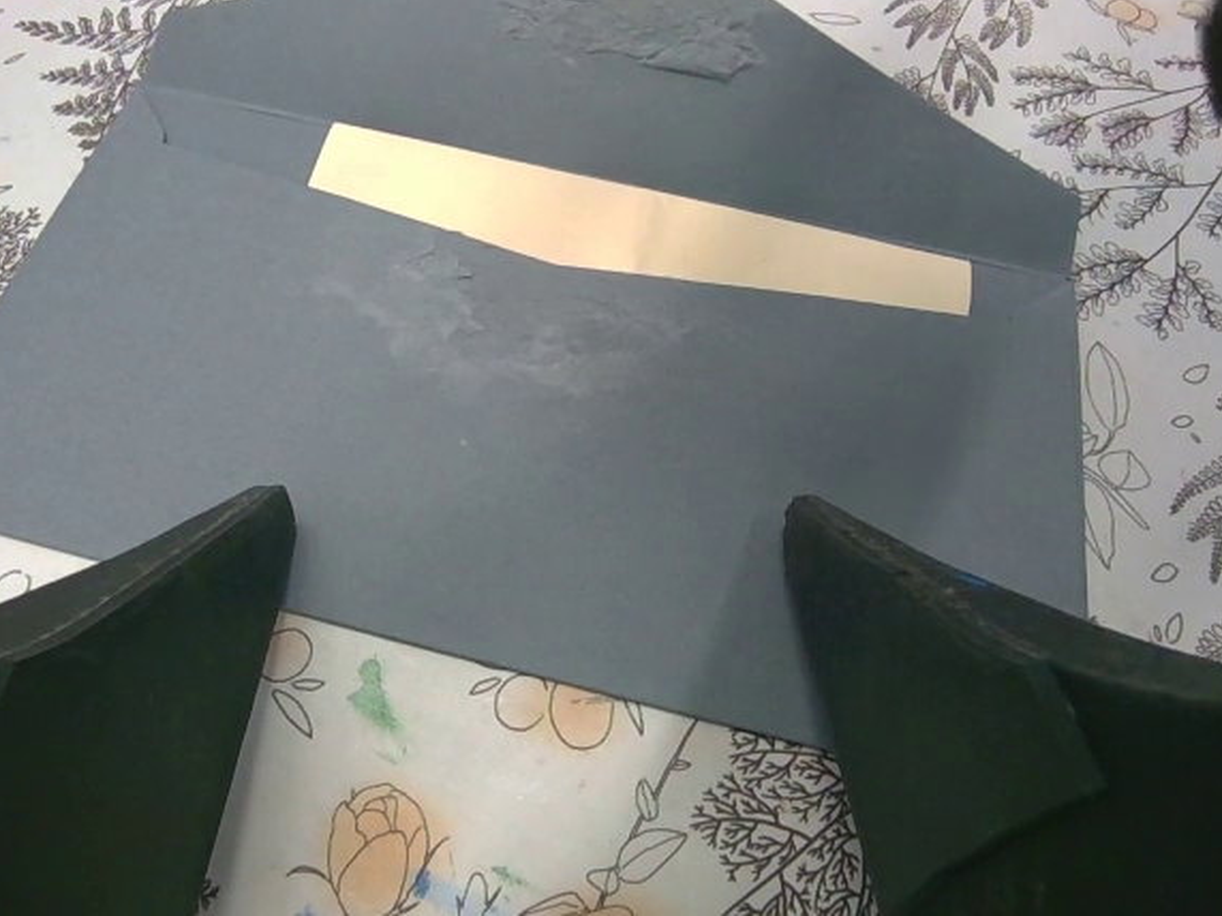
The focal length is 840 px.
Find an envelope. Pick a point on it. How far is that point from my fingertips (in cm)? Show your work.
Where the fingertips would meet: at (536, 512), depth ≈ 14.9 cm
Envelope: at (540, 456), depth ≈ 15.9 cm
Ahead = object depth - fingertip depth = 15.9 - 14.9 = 1.0 cm
Right of the fingertips ≈ 0.1 cm
Down from the fingertips ≈ -0.9 cm
Straight-line distance = √(ahead² + right² + down²) = √(1.0² + 0.1² + (-0.9)²) = 1.3 cm
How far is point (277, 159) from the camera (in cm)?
19.0
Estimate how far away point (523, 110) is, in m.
0.191
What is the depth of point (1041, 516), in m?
0.158
